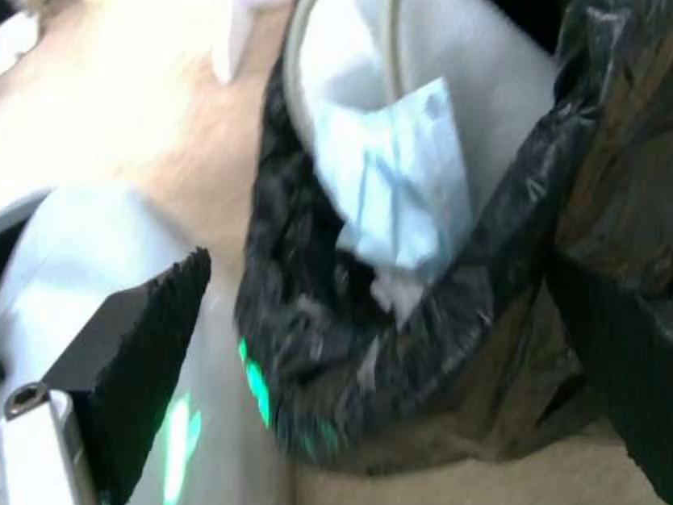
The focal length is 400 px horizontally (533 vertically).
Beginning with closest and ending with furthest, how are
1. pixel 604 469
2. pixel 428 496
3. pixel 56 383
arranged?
pixel 56 383 → pixel 604 469 → pixel 428 496

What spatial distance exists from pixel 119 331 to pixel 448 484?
1.208 ft

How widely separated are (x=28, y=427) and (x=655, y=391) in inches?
4.52

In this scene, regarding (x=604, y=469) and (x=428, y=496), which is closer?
(x=604, y=469)

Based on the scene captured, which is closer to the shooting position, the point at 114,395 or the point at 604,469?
the point at 114,395

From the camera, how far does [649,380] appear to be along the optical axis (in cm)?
7.9

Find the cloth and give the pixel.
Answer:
[402, 192]

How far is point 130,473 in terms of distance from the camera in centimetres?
7.9

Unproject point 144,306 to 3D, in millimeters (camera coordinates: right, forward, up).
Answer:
(-43, 89, -9)

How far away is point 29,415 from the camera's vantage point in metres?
0.066

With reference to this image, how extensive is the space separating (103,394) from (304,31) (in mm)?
192

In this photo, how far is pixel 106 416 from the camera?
0.236 feet

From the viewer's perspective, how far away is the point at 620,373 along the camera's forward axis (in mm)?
89

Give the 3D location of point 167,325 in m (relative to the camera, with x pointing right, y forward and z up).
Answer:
(-0.042, 0.097, -0.014)

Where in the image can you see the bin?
(305, 353)

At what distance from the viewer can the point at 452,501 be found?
0.371 m

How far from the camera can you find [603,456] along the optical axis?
13.01 inches

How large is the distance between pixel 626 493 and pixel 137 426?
0.382m

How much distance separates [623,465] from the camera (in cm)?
32.3
